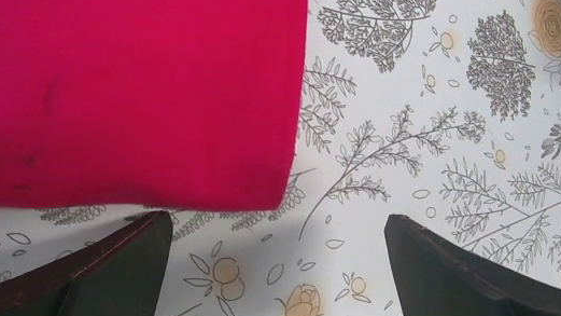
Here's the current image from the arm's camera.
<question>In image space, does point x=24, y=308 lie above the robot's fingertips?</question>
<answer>no</answer>
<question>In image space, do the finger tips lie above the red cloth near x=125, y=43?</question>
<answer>no</answer>
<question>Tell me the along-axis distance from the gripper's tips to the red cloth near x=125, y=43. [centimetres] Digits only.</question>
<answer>3.5</answer>
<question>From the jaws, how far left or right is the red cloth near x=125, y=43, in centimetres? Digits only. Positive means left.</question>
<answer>4.8</answer>
